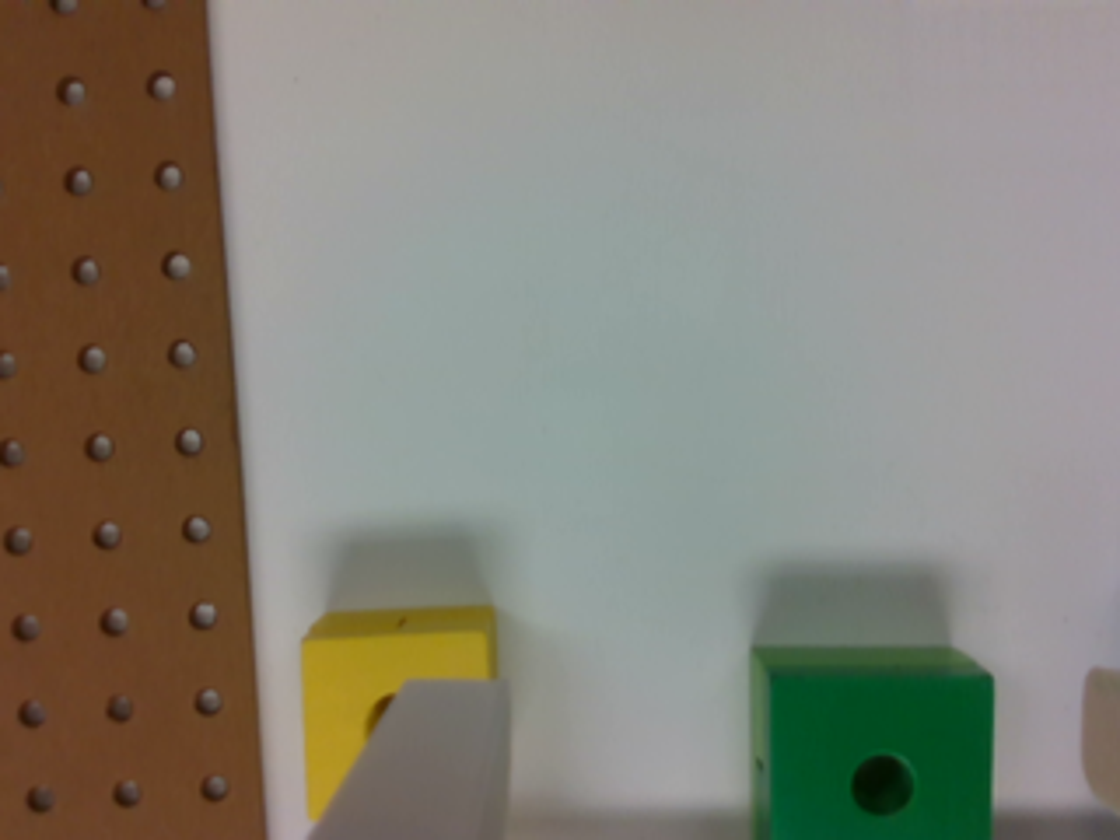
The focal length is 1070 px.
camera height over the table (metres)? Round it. 0.31 m
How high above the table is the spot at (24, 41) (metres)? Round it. 0.00 m
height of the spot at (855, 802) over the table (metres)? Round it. 0.03 m
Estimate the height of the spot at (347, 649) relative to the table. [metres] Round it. 0.03 m
